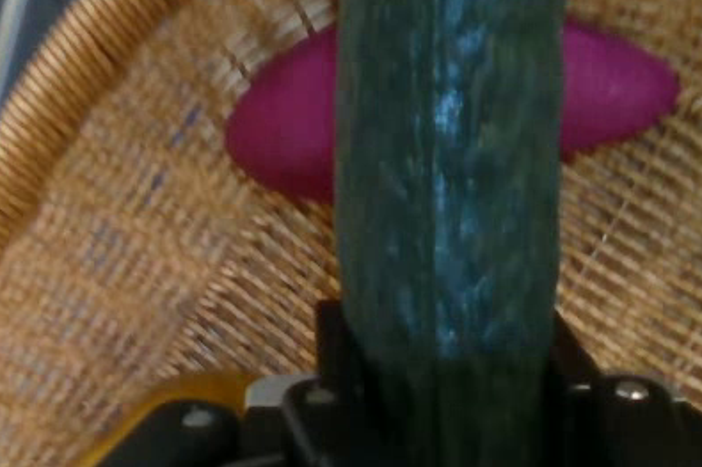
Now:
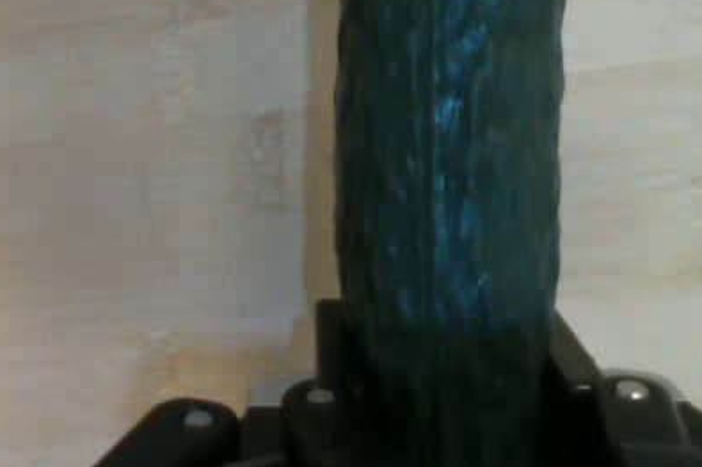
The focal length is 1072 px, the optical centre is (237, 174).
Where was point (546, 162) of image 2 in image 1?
moved
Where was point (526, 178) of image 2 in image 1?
moved
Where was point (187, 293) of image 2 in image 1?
out of view
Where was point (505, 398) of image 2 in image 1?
moved
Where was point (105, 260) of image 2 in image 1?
out of view
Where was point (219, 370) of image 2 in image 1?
out of view
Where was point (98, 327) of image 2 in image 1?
out of view
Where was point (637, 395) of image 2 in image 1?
on the gripper
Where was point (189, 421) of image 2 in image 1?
on the gripper
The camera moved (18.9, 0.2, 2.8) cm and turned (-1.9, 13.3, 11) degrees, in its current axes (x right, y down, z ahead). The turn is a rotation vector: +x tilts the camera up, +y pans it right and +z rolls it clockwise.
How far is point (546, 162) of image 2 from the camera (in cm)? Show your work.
Same point in image 1: it moved, so can't triangulate
Depth ≈ 15.3 cm
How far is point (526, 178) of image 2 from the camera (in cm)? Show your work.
Same point in image 1: it moved, so can't triangulate
Depth ≈ 15.0 cm
